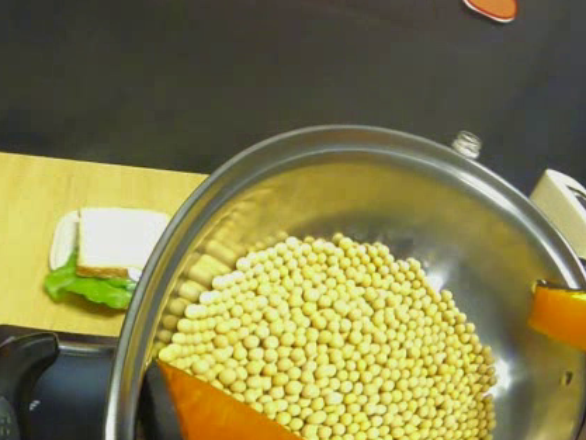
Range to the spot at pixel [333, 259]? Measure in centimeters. 24.1 cm
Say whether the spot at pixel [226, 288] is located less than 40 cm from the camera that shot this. Yes
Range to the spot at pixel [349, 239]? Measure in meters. 0.257 m
